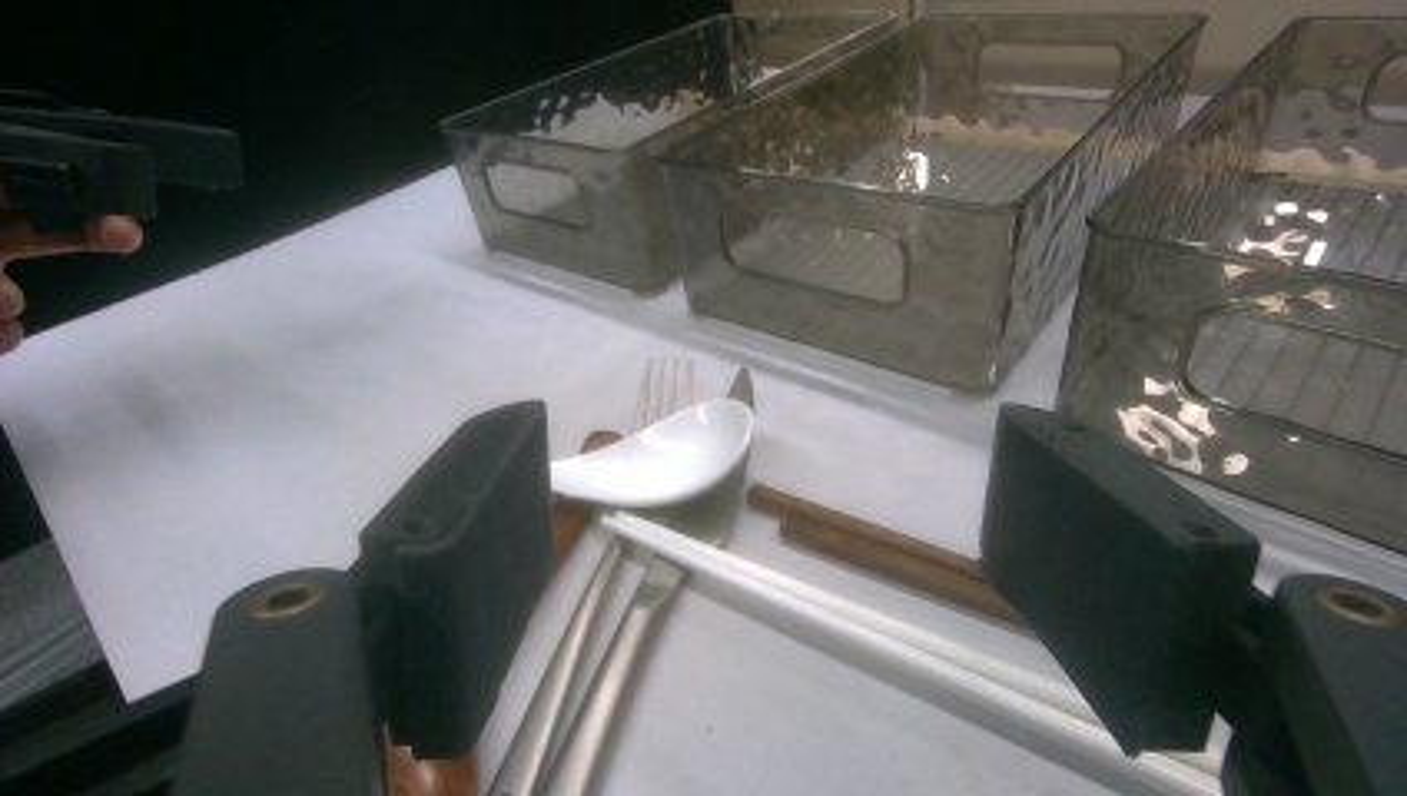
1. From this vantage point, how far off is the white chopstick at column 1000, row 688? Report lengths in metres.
I'd say 0.18 m.
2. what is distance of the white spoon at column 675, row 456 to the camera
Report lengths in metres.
0.24 m from the camera.
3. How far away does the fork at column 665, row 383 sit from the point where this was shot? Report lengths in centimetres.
I'd estimate 31 cm.
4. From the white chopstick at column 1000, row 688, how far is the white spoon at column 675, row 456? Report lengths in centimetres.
Approximately 12 cm.
